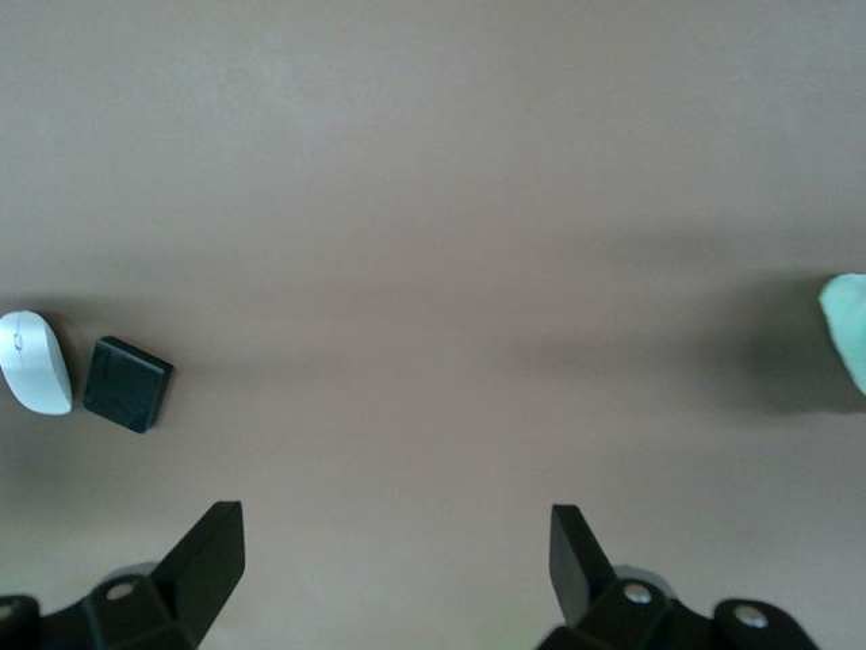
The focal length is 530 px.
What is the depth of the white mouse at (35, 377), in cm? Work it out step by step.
Real size: about 10.7 cm
Opposite edges: (16, 312), (47, 413)
Size in the image = sqrt((47 - 16)^2 + (413 - 312)^2) = 106 px
Distance from the camera = focal length * real size / size in the image = 530 * 10.7 / 106 = 53.5 cm
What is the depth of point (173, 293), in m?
0.50
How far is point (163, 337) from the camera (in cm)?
51.4
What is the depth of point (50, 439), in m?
0.57
